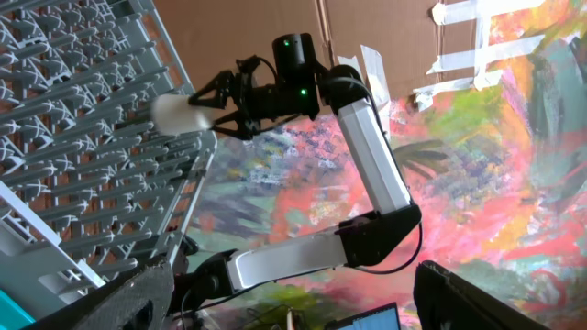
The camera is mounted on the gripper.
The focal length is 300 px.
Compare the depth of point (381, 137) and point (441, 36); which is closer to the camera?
Point (381, 137)
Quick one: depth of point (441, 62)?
840 millimetres
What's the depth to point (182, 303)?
470 millimetres
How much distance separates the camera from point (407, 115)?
941 millimetres
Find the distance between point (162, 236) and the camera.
507 millimetres
